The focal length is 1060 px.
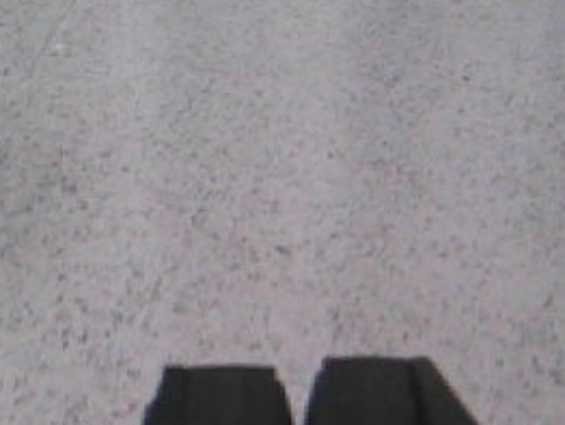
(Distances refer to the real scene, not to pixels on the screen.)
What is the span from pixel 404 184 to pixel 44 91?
16.4 centimetres

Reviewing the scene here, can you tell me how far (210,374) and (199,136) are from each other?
0.326 m

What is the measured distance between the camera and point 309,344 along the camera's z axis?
1.057 feet

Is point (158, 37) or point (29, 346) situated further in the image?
point (158, 37)

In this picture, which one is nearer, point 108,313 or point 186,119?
point 108,313

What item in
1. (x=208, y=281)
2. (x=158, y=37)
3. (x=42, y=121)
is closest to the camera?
(x=208, y=281)

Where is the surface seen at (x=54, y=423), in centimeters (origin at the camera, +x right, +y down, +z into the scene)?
(-6.1, 5.7, 29.0)

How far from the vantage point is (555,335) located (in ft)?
1.086

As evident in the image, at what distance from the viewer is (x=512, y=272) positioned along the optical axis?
0.358m

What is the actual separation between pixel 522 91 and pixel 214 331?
0.218 meters

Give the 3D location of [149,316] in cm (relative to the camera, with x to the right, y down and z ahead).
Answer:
(-4.1, 3.2, 33.1)

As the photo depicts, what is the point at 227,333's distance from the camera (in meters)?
0.325

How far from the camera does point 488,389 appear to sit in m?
0.309

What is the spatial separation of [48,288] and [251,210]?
81 millimetres

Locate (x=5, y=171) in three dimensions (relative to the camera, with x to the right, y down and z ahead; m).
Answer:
(-0.104, -0.016, 0.399)

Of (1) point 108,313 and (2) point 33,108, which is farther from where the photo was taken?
(2) point 33,108

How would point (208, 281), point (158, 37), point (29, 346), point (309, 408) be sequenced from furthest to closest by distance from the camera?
point (158, 37) → point (208, 281) → point (29, 346) → point (309, 408)

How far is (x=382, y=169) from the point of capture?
41.2cm

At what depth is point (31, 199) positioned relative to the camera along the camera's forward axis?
38.4 centimetres

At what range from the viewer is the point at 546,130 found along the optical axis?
445 millimetres

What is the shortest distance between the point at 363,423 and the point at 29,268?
265mm

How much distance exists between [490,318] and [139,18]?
0.272 m

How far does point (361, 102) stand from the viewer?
460 millimetres
